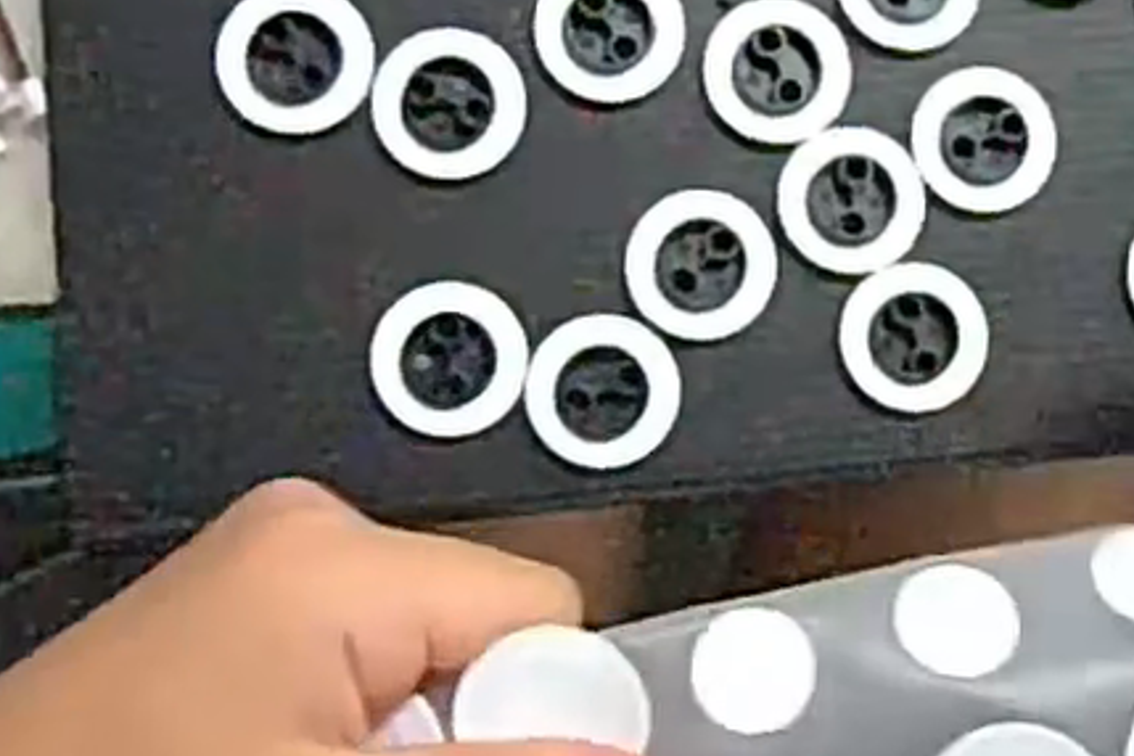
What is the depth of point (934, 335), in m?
0.32
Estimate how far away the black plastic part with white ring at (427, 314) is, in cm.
31.6
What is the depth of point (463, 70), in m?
0.32
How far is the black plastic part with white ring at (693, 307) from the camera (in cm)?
32.1
